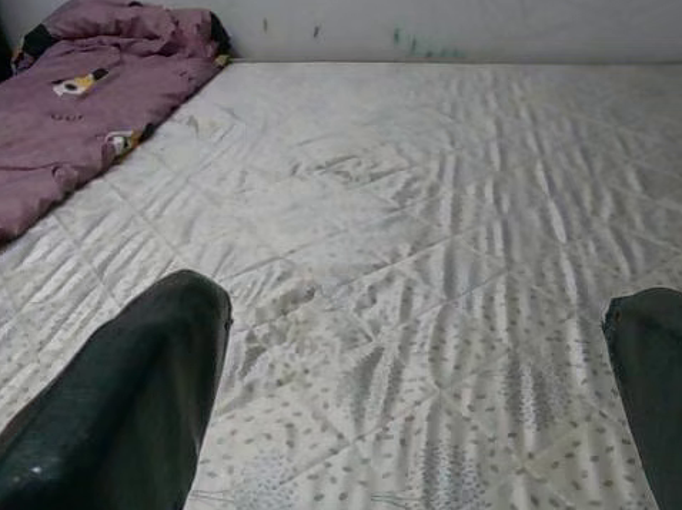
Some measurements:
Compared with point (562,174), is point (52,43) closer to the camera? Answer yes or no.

No.

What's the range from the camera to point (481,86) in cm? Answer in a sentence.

Seen from the camera, point (481,86) lies at a depth of 116.5 centimeters.

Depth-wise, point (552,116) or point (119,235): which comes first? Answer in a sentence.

Of point (119,235) and point (552,116), the one nearer the lens is point (119,235).

